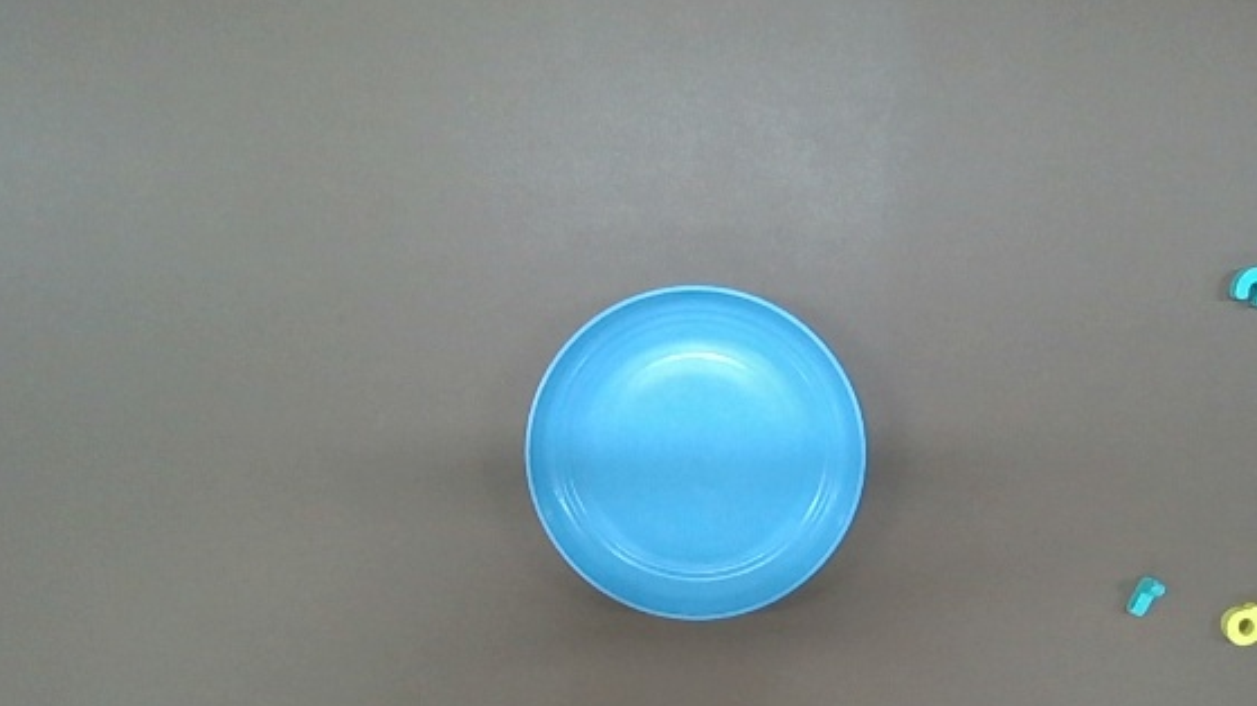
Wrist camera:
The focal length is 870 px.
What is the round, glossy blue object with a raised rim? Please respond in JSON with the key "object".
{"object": "a shallow bowl or deep plate"}
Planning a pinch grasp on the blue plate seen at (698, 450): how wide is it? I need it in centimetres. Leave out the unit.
20.0
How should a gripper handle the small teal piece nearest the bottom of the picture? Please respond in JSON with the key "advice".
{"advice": "Approach from directly above, close the fingers gently across its narrow sides, and confirm the grip before lifting."}
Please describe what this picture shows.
A shallow, round blue dish rests on a plain grey-brown surface, with two small teal pieces and a yellow piece with a hole lying towards the right edge.
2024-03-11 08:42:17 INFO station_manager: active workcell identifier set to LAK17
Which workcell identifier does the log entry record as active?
The active workcell identifier is LAK17.
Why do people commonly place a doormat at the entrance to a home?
A doormat allows people to wipe dirt and moisture from their shoes before entering.
